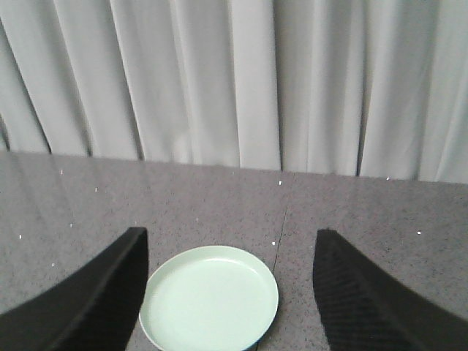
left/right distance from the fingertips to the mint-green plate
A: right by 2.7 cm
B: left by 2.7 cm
B
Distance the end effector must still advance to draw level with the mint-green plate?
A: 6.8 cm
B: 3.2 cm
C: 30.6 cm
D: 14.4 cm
C
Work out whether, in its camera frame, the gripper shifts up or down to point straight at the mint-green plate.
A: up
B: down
B
